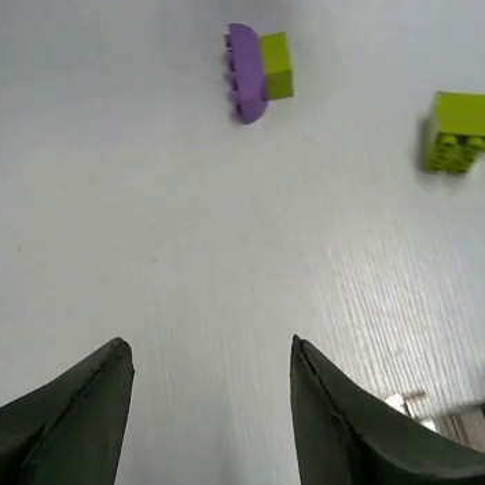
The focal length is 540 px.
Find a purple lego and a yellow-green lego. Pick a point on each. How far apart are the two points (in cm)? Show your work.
Purple lego: at (242, 43), depth ~ 37.3 cm
Yellow-green lego: at (274, 44), depth ~ 37.0 cm
Offset across the image ~ 2.2 cm
Depth offset = 37.3 - 37.0 = 0.3 cm
Distance = sqrt(offset across the image**2 + depth offset**2) = sqrt(2.2**2 + 0.3**2) = 2.2 cm
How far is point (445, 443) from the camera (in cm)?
8.0
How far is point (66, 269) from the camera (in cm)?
38.3
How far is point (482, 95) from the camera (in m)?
0.339
